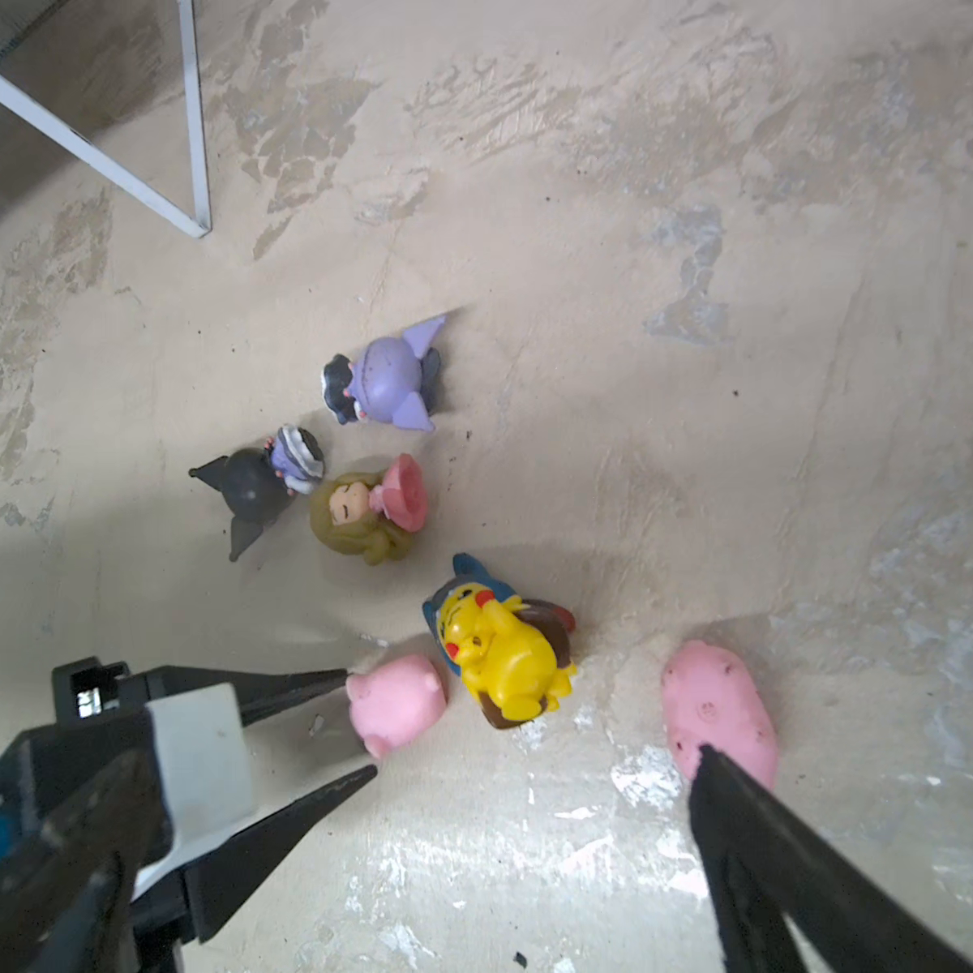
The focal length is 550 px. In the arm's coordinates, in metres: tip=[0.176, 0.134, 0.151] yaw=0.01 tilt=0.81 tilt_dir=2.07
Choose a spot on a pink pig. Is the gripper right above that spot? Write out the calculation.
Pink pig: at (715, 711)
Going straight down, the gripper lands at: (561, 700)
Gap right in the picture: about 0.048 m
Gap up in the picture: about 0.000 m
Picture right, in the arm's axes = (cos(yaw), sin(yaw)) = (cos(0.01), sin(0.01)) = (1.000, 0.010)
Picture up, in the arm's axes = (-sin(yaw), cos(yaw)) = (-0.010, 1.000)
Move = gap right * picture right + gap up * picture up = 0.048 * (1.000, 0.010) + 0.000 * (-0.010, 1.000) = (0.048, 0.000) m
New position = tip + move = (0.176, 0.134) + (0.048, 0.000) = (0.224, 0.134) m
Length of the move = sqrt(0.048^2 + 0.000^2) = 0.048 m
Lined up (within 0.02 m)? 0.048 >= 0.02, so no
